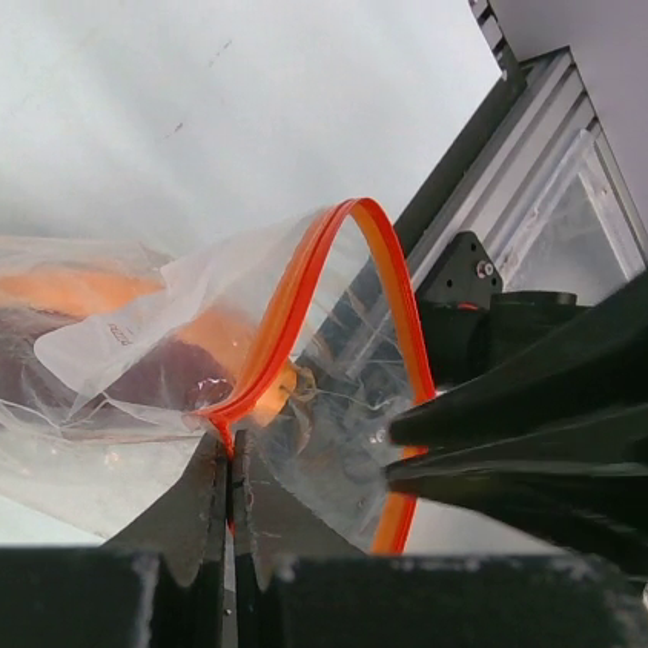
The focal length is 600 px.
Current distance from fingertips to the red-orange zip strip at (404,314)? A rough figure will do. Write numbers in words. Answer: twelve centimetres
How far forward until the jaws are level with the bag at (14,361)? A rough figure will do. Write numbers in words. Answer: eleven centimetres
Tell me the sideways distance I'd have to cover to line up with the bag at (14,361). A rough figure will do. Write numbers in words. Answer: left: eleven centimetres
